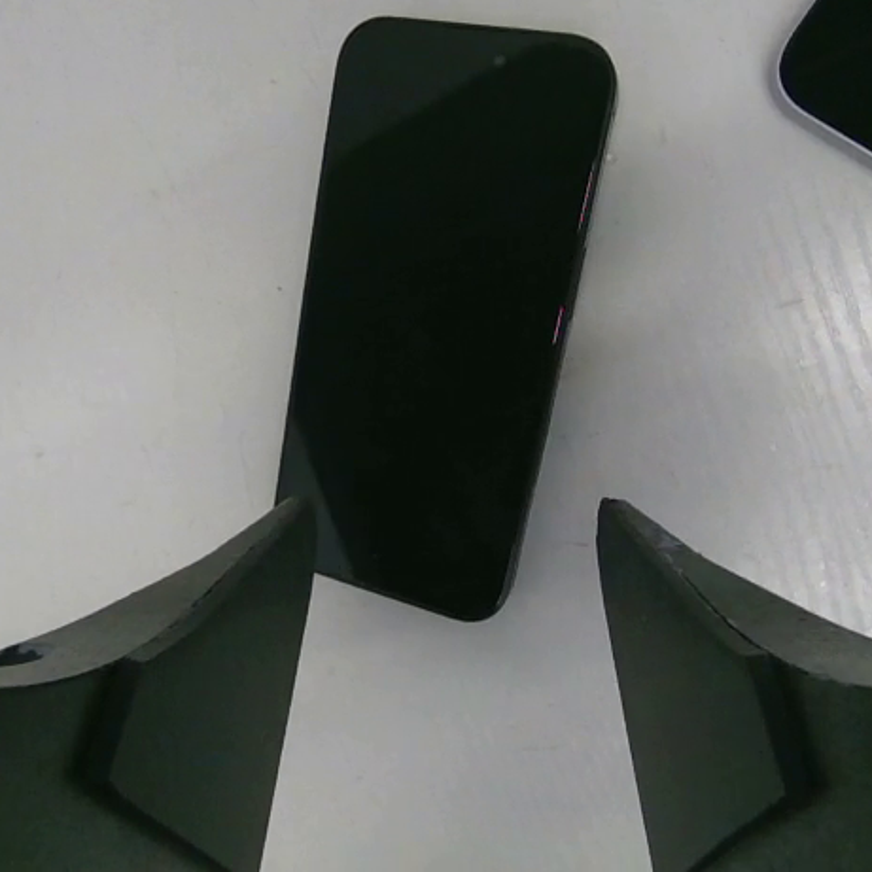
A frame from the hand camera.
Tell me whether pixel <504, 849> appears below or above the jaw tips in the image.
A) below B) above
A

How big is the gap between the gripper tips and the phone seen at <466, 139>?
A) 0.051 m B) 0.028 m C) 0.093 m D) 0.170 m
C

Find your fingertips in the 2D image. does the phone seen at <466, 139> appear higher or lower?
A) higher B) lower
A

